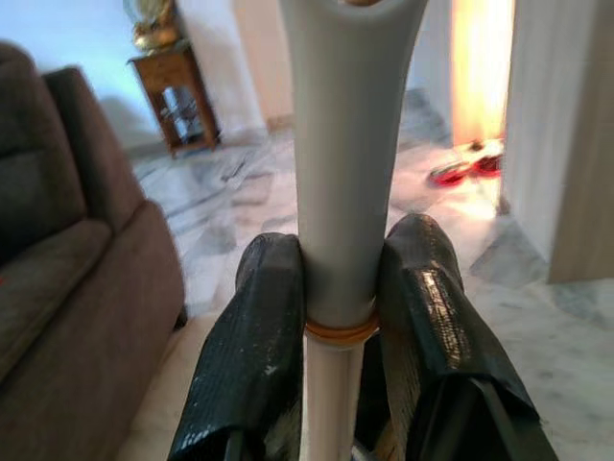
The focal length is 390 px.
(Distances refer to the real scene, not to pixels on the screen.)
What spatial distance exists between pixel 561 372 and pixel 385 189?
3.451ft

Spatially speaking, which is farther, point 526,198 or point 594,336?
point 526,198

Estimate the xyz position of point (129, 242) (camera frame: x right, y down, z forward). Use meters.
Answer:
(-0.450, 0.035, 0.964)

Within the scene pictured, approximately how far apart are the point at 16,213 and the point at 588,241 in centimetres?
137.5

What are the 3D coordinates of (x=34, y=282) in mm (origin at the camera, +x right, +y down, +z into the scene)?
(-548, 108, 769)

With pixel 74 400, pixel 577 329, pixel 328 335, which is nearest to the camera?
pixel 328 335

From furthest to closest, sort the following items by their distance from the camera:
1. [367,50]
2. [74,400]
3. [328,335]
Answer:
[74,400], [328,335], [367,50]

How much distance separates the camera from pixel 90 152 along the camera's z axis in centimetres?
90.9

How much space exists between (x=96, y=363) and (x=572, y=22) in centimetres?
125.9

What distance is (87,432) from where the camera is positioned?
2.657 feet

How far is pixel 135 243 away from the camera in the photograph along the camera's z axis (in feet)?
3.24

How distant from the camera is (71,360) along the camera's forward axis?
0.80 meters

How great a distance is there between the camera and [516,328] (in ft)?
3.36

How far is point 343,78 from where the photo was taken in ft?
0.21

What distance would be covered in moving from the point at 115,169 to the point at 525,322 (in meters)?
1.14

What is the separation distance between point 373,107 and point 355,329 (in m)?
0.06

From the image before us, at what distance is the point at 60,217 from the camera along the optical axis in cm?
84.3

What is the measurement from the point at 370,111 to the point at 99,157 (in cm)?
100.8

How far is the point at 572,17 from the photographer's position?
837 mm

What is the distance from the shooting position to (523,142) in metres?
1.17

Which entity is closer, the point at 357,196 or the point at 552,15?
the point at 357,196

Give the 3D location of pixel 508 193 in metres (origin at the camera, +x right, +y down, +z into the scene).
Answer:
(0.688, -0.121, 1.342)

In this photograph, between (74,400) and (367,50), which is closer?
(367,50)
